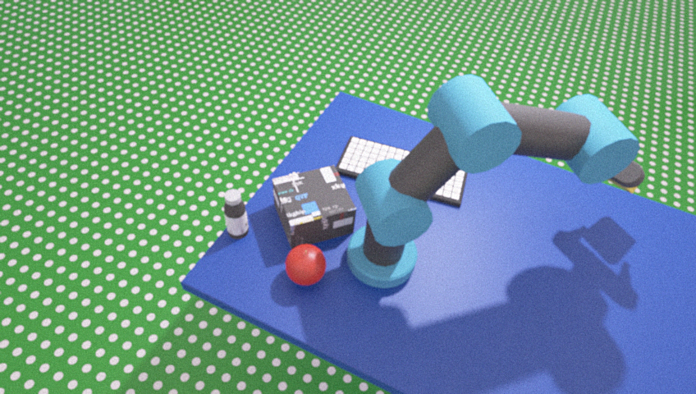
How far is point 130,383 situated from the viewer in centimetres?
143.0

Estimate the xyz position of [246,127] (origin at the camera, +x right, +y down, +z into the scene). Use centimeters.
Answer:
(-45.1, -30.9, 219.4)

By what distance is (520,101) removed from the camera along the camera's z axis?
2.461 meters

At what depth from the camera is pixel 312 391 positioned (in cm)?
145.0

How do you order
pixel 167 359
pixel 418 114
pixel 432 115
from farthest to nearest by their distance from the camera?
pixel 418 114
pixel 167 359
pixel 432 115

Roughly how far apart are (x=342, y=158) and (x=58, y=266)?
1.134 meters

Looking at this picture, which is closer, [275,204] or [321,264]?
[321,264]

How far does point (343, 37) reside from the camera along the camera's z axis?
2742 mm

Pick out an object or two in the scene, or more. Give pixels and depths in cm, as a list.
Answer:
- bottle [235, 215]: 96.0 cm
- box [313, 206]: 98.5 cm

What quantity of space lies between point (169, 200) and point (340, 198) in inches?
43.67

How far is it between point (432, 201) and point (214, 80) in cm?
164.3

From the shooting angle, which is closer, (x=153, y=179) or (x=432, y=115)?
(x=432, y=115)

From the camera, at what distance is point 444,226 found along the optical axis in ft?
3.537

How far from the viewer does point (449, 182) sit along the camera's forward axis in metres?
1.143

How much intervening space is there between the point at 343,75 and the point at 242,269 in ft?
5.637

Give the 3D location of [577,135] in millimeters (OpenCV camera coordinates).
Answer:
(372, -100, 799)

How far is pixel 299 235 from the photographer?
3.229 feet

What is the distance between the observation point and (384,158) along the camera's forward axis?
1.183 metres
